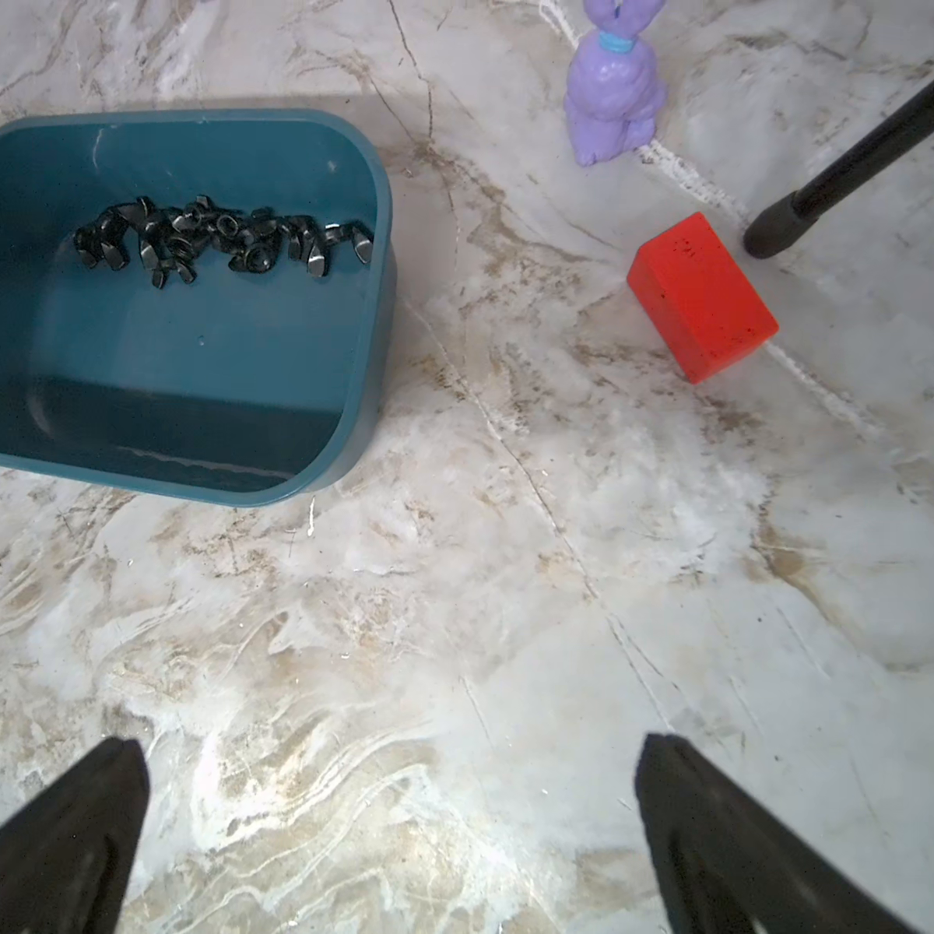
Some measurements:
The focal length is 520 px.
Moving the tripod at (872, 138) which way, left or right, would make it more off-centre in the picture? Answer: right
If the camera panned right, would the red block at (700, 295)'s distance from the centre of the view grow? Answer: no
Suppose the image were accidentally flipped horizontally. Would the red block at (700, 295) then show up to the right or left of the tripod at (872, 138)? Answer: right
